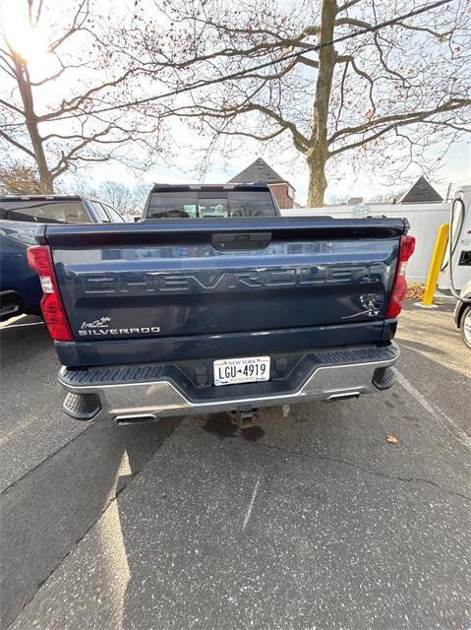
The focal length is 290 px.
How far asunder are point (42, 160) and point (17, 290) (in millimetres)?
16907

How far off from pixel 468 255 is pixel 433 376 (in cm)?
416

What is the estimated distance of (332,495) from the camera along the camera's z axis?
2043 mm

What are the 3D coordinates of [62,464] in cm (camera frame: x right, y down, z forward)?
(-144, 124, 237)

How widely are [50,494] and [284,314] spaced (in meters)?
2.14

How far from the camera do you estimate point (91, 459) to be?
2.41 meters

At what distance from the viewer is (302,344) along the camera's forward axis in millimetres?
2006

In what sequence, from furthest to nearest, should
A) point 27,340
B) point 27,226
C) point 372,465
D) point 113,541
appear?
point 27,340 → point 27,226 → point 372,465 → point 113,541

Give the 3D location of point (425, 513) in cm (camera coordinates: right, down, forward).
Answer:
(127, 133, 191)

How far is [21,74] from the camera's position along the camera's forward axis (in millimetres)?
14984

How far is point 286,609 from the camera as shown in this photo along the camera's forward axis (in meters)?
1.43

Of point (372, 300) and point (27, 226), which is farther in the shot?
point (27, 226)

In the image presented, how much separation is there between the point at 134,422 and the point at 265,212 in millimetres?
3176

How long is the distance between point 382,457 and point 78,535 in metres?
2.30

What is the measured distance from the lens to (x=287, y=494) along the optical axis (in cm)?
205

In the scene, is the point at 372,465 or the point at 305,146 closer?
the point at 372,465

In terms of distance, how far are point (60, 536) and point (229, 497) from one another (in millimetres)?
1088

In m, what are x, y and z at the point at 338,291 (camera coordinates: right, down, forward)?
(0.69, -0.15, 1.90)

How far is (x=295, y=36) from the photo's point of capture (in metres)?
10.8

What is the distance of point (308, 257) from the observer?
1804 mm

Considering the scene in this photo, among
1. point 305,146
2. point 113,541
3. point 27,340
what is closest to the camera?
point 113,541

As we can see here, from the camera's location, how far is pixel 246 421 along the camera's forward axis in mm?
2074

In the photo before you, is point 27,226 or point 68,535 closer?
point 68,535
